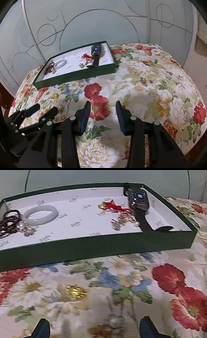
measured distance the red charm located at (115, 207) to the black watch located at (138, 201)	44 mm
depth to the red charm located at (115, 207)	305 mm
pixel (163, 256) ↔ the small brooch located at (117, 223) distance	99 mm
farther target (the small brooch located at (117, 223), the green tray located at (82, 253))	the small brooch
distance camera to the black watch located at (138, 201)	294 mm
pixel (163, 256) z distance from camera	226 mm
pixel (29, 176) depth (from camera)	358 mm
